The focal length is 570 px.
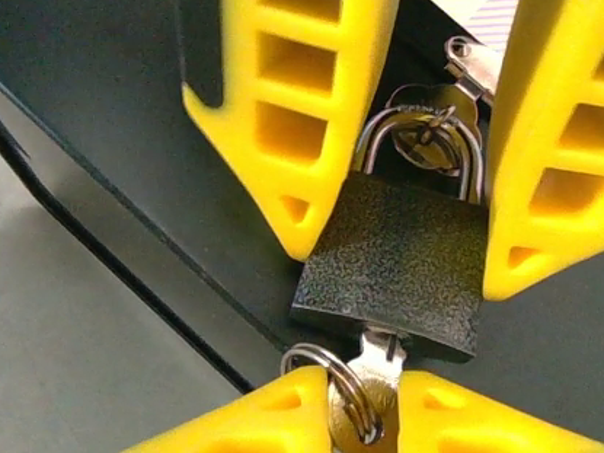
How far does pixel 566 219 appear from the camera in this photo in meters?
0.080

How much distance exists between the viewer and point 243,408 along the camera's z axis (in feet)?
0.263

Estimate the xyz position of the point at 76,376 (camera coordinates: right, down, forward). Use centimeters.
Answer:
(-8.9, 5.9, 24.0)

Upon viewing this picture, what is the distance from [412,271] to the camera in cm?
9.7

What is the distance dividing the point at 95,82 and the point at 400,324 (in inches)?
2.87

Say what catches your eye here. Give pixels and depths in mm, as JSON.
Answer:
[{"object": "small dark padlock", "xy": [399, 258], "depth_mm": 98}, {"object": "key", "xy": [374, 396], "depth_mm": 95}]

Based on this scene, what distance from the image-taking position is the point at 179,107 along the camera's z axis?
0.113 m

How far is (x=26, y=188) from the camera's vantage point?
0.896ft

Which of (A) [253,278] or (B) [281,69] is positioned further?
(A) [253,278]

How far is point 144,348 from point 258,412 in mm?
198

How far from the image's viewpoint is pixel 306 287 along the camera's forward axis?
98 mm

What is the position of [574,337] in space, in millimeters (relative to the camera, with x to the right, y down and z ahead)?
(62, 25, 126)

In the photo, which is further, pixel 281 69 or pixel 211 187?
pixel 211 187

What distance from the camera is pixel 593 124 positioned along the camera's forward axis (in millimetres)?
72

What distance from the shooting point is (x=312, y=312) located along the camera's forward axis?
9.8cm

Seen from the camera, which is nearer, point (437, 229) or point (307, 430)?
point (307, 430)

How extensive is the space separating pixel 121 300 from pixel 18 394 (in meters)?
0.059

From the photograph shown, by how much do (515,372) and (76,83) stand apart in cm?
10.6
